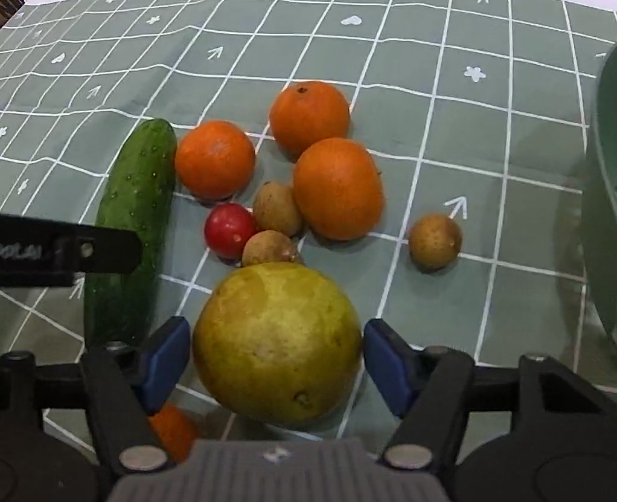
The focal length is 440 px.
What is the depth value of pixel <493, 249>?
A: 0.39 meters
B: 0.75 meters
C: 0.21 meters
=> C
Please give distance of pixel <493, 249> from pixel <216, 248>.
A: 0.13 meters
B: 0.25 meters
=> A
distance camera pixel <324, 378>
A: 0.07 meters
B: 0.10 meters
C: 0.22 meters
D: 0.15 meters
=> D
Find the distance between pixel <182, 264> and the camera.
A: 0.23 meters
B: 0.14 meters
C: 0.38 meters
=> A
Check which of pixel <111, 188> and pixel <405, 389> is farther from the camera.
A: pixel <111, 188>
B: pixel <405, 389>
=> A
